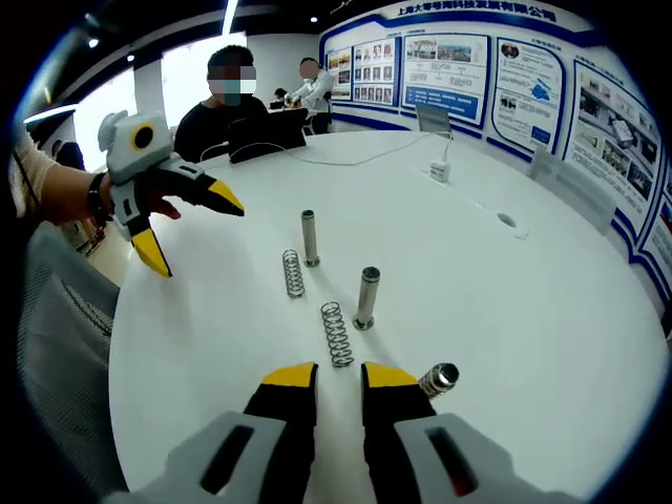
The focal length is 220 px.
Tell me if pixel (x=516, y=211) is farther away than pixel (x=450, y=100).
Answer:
No.
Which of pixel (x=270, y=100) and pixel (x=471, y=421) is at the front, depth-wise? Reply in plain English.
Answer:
Pixel (x=471, y=421) is in front.
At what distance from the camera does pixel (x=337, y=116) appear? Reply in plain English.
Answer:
Approximately 360 centimeters.
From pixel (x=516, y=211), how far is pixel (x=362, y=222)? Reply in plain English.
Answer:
Around 34 centimeters.
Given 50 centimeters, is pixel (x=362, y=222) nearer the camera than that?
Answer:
Yes.
